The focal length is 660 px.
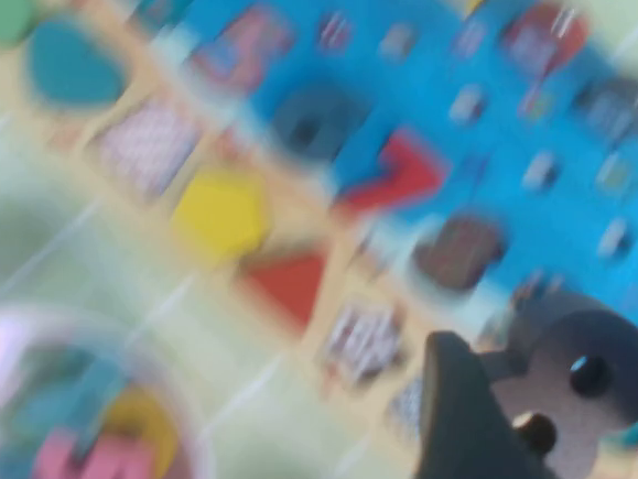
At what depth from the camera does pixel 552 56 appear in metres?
0.261

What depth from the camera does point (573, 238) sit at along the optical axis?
10.22 inches

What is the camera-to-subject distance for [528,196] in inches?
10.23

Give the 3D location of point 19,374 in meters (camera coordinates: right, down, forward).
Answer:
(-0.124, 0.056, 0.274)

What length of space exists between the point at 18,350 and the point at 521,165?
21.6cm

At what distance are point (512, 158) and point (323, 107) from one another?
2.98 inches

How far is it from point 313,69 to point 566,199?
110mm

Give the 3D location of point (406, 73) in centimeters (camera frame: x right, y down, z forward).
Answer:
(3.3, -6.4, 25.9)

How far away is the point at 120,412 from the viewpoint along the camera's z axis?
270mm

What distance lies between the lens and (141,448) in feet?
0.880

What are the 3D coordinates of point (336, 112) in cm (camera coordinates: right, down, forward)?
(0.7, -4.9, 25.8)

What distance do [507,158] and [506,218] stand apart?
0.92 inches

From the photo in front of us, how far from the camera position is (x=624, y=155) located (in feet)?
0.852

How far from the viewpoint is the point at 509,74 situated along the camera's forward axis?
26.1 cm

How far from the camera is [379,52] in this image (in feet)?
0.850

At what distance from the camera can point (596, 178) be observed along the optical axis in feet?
0.852

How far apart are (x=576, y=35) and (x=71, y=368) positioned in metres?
0.241
